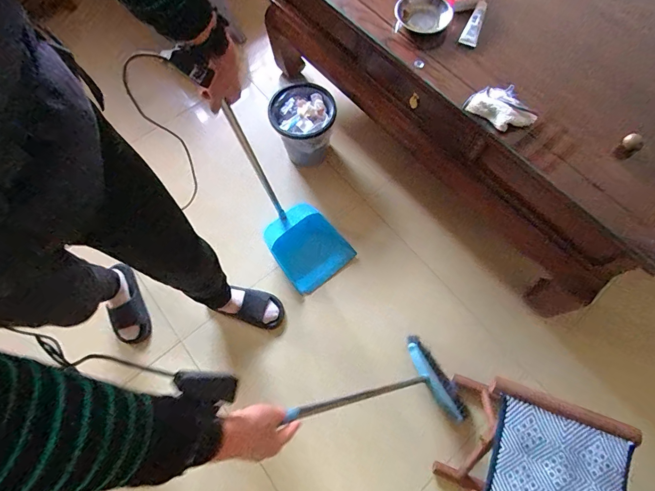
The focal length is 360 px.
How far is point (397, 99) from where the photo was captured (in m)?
1.081

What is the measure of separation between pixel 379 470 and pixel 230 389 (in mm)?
895

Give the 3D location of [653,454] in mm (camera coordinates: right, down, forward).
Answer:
(1139, 729, 1226)

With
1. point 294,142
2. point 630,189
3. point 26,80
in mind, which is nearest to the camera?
point 26,80

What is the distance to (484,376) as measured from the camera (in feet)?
3.748

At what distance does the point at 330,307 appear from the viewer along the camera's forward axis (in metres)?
1.279

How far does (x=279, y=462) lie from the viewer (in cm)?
111.1

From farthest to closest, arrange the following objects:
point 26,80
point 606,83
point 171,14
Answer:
point 606,83
point 171,14
point 26,80

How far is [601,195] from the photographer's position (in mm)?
779

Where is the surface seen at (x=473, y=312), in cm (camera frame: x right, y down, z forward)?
(51.5, 23.2, 124.2)

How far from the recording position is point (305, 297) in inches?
50.63

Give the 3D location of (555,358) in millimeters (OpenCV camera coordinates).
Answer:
(747, 368, 1153)

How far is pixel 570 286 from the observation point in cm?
101.1

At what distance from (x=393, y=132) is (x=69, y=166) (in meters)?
1.004

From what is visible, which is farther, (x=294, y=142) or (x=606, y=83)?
(x=294, y=142)

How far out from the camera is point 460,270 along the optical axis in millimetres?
1295

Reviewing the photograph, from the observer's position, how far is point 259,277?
4.284 feet

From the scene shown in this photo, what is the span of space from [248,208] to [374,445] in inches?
34.35

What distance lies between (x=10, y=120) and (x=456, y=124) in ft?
2.943

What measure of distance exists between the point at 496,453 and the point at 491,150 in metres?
0.720

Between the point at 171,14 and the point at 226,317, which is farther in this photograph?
the point at 226,317

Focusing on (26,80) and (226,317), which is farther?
(226,317)

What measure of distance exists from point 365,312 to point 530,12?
102.4 cm
